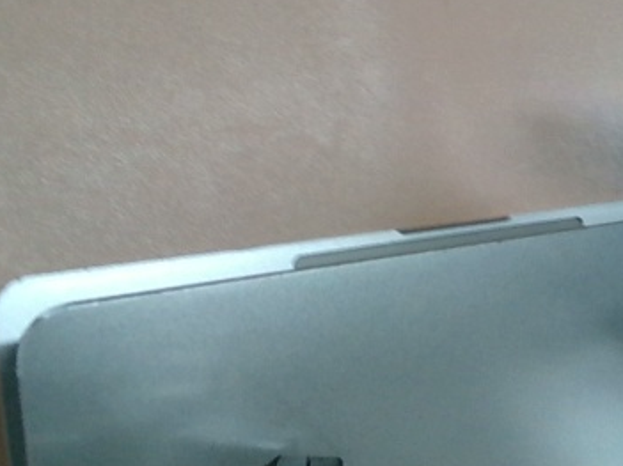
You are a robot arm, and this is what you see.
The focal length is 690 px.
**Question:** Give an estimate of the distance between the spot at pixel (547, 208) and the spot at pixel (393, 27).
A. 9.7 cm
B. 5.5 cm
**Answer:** A

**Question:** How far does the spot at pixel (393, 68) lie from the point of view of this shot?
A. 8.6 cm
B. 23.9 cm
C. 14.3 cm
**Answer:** B

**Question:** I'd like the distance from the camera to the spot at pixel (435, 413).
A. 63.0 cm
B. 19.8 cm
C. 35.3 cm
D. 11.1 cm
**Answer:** B

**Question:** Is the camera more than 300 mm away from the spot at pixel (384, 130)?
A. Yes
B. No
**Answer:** B

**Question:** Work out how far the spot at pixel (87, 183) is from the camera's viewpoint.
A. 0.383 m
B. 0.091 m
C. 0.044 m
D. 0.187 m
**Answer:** D

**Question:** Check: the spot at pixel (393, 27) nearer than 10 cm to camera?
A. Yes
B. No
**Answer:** B

